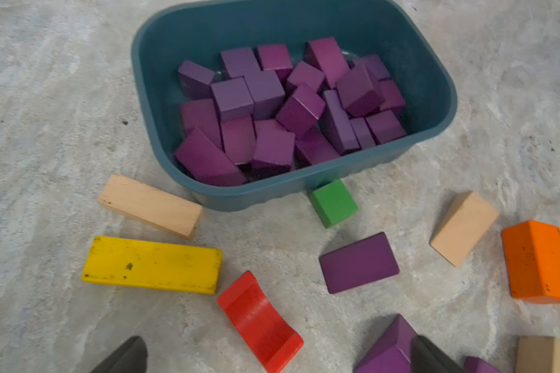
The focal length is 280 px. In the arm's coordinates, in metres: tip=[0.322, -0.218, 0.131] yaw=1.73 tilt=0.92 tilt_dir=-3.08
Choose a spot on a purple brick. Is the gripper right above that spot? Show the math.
Purple brick: at (383, 365)
Where the gripper would land: (260, 338)
Offset right in the image ≈ 0.083 m
Offset up in the image ≈ -0.016 m
Image right, in the arm's axes = (cos(yaw), sin(yaw)) = (cos(1.73), sin(1.73)) = (-0.159, 0.987)
Image up, in the arm's axes = (-sin(yaw), cos(yaw)) = (-0.987, -0.159)
Move = offset right · image right + offset up · image up = 0.083 · (-0.159, 0.987) + (-0.016) · (-0.987, -0.159) = (0.003, 0.084) m
New position = tip + move = (0.322, -0.218) + (0.003, 0.084) = (0.325, -0.134) m
Length of the move = √(0.003² + 0.084²) = 0.084 m
Lined up (within 0.02 m)? 0.084 ≥ 0.02, so no
